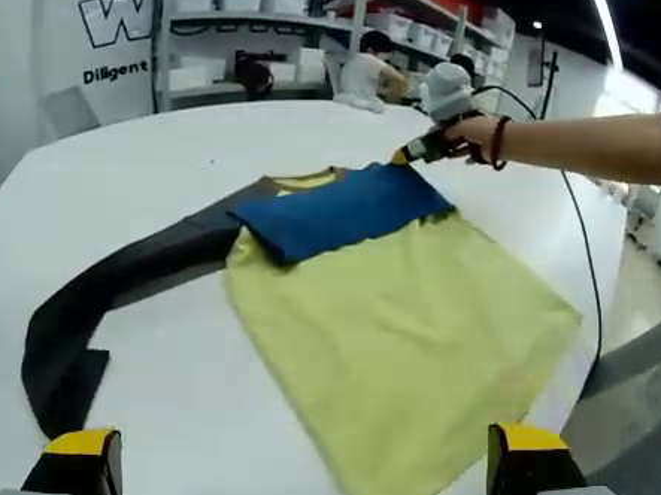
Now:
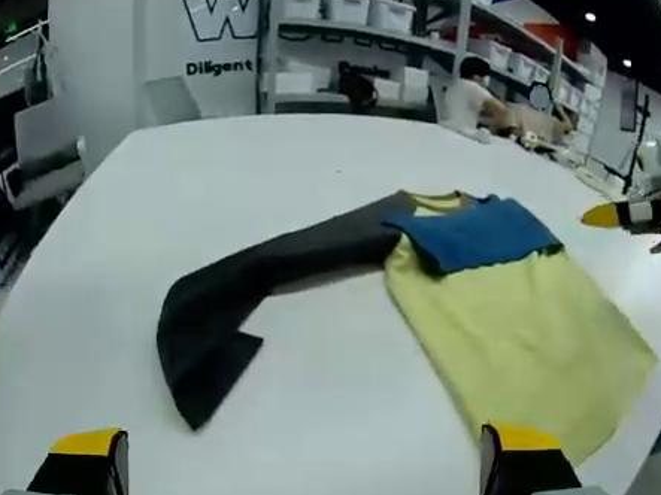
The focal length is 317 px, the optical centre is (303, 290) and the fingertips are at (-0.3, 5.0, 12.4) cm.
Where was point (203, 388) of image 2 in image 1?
[68, 410]
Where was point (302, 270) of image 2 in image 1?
[139, 278]
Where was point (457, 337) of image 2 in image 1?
[304, 332]
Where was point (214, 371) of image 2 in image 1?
[73, 393]
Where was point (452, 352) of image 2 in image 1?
[296, 350]
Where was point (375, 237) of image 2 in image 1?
[219, 231]
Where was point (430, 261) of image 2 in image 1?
[274, 251]
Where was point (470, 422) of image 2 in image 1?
[311, 427]
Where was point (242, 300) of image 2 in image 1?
[88, 315]
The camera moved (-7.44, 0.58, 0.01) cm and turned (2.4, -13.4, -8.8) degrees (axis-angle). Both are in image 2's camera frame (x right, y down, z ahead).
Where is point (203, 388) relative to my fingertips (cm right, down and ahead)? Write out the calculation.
In image 1: (68, 410)
Lens distortion: too large to triangulate
Depth by eye ≈ 19.3 cm
Right of the camera ≈ -6.6 cm
Down from the camera ≈ 6.4 cm
Offset = (right, down, depth) − fingertips = (-6.6, 6.4, 19.3) − (-0.3, 5.0, 12.4) = (-6.3, 1.4, 6.9) cm
Between the fingers? no
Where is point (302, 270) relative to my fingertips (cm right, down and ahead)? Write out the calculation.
In image 1: (139, 278)
Lens distortion: too large to triangulate
Depth by eye ≈ 28.2 cm
Right of the camera = (x − centre x) × depth / focal length = (302 − 303) × 28.2 / 317 = -0.1 cm
Down from the camera = (y − centre y) × depth / focal length = (270 − 290) × 28.2 / 317 = -1.8 cm
Offset = (right, down, depth) − fingertips = (-0.1, -1.8, 28.2) − (-0.3, 5.0, 12.4) = (0.2, -6.8, 15.8) cm
Between the fingers? no
